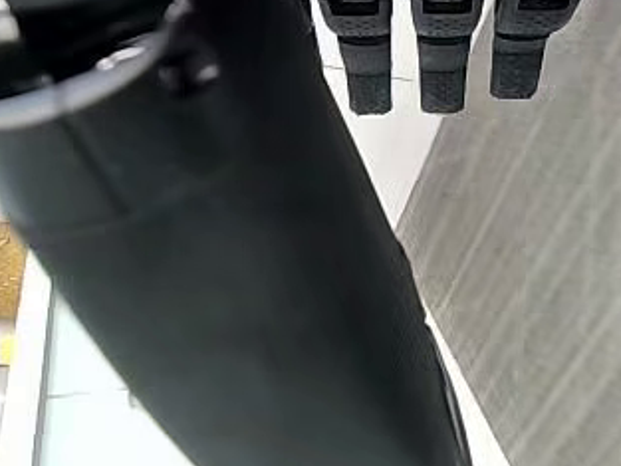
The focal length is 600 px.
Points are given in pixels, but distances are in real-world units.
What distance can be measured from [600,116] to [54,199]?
920 millimetres

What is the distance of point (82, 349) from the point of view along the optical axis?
0.994 meters

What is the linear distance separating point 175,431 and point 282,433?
11mm

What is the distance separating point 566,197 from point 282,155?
0.942 metres

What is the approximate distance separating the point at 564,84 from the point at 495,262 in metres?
0.346

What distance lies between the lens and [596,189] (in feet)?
2.754

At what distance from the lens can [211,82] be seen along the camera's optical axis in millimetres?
44

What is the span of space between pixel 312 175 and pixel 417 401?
1.13 inches

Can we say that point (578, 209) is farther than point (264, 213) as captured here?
Yes

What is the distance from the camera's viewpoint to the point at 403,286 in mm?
66

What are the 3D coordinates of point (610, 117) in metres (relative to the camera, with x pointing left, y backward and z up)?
(-0.438, -0.811, 0.164)

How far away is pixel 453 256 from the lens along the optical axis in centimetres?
119.1

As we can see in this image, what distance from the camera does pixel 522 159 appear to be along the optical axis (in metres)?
0.994

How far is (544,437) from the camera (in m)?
0.958

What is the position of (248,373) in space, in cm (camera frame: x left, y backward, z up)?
(0.5, -5.6, -1.2)

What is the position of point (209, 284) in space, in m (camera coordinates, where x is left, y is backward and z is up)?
(0.008, -0.051, -0.004)

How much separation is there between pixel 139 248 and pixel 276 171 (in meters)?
0.012

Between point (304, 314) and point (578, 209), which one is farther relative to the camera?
point (578, 209)

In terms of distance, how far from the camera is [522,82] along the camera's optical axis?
0.166 meters

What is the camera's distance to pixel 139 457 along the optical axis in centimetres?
89.1

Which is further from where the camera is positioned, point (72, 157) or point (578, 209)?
point (578, 209)
